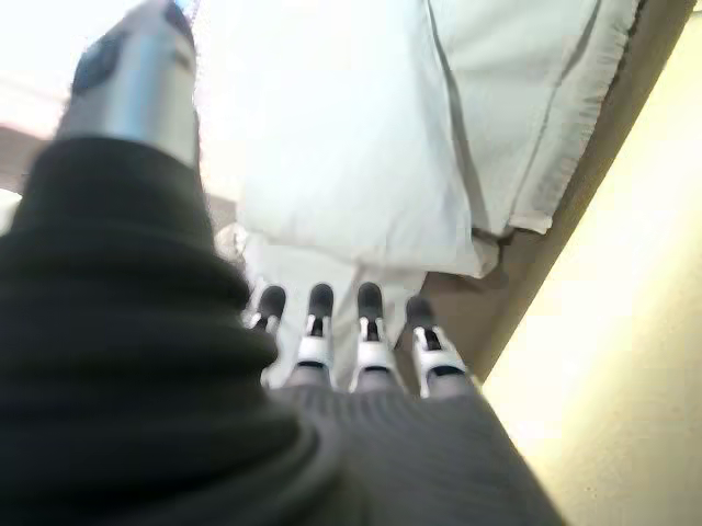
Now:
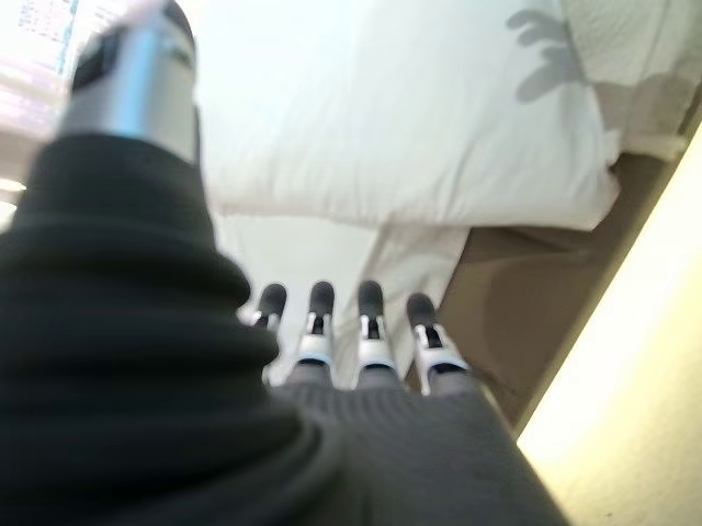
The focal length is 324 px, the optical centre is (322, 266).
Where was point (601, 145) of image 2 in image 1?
[470, 226]
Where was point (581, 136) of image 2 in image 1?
[457, 219]
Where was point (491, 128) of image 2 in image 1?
[404, 211]
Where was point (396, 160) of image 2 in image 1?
[354, 224]
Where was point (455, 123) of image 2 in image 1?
[385, 205]
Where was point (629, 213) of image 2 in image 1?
[526, 269]
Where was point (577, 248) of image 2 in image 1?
[489, 291]
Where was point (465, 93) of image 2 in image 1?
[391, 188]
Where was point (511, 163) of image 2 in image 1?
[414, 233]
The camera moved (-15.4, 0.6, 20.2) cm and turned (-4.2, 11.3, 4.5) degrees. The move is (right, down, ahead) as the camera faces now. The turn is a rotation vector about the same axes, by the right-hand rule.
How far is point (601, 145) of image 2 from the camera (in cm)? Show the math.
Same point in image 1: (470, 226)
Lens distortion: small
Without the rotation = (470, 226) rotated by (4.2, -11.3, -4.5) degrees = (395, 196)
Disparity in x = 395 - 601 = -206 px
Pixels from centre = 395 - 322 = 73 px
Depth = (focal length * move right - pixels from centre * move ahead) / disparity = (324 * (-15.4) - 73 * 20.2) / (-206) = (-4989.6 - 1474.6) / (-206) = -6464.2 / (-206) = 31.4 cm
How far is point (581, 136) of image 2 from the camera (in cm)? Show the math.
Same point in image 1: (457, 219)
Lens distortion: small
Without the rotation = (457, 219) rotated by (4.2, -11.3, -4.5) degrees = (383, 190)
Disparity in x = 383 - 581 = -198 px
Pixels from centre = 383 - 322 = 61 px
Depth = (focal length * move right - pixels from centre * move ahead) / disparity = (324 * (-15.4) - 61 * 20.2) / (-198) = (-4989.6 - 1232.2) / (-198) = -6221.8 / (-198) = 31.4 cm
